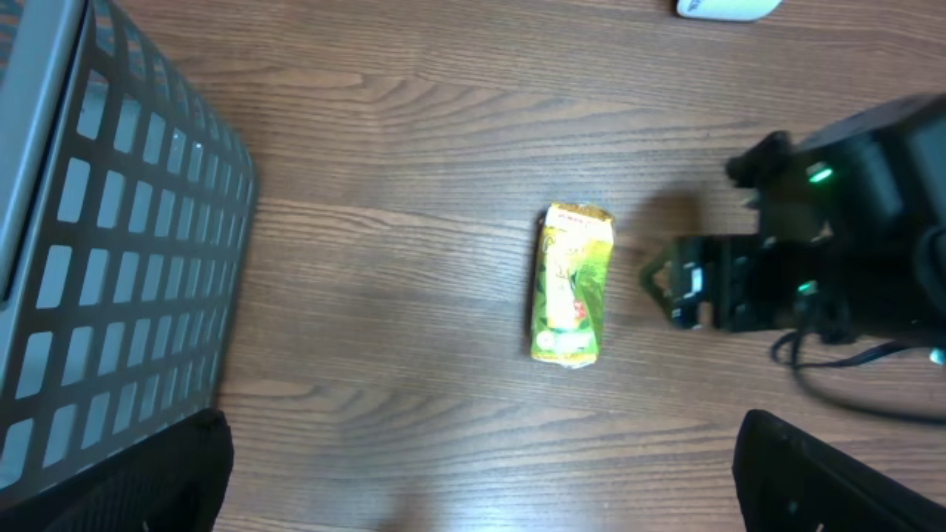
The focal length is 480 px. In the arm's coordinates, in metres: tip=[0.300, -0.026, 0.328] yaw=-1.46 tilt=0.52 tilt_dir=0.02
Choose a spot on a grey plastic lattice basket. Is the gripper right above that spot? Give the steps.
Grey plastic lattice basket: at (129, 176)
Going straight down, the gripper lands at: (452, 328)
Offset right in the image ≈ -0.159 m
Offset up in the image ≈ 0.084 m
Image right, in the arm's axes = (cos(yaw), sin(yaw)) = (cos(-1.46), sin(-1.46)) = (0.111, -0.994)
Image up, in the arm's axes = (-sin(yaw), cos(yaw)) = (0.994, 0.111)
Move = offset right × image right + offset up × image up = -0.159 × (0.111, -0.994) + 0.084 × (0.994, 0.111) = (0.066, 0.167) m
New position = tip + move = (0.300, -0.026) + (0.066, 0.167) = (0.366, 0.141) m
Distance to move = √(0.066² + 0.167²) = 0.180 m
Lined up (within 0.02 m)? 0.180 ≥ 0.02, so no
